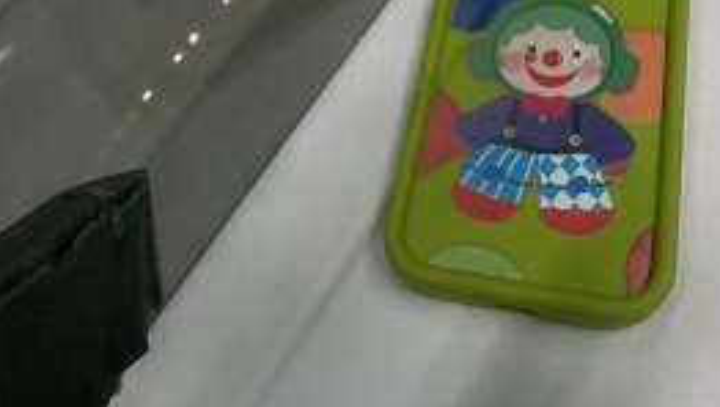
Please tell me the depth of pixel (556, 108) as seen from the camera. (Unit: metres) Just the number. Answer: 0.166
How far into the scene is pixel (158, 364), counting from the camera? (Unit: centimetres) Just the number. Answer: 17.8
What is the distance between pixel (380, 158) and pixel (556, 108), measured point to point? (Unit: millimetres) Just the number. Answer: 54
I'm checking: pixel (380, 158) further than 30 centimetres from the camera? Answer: no
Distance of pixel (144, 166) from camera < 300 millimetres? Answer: yes
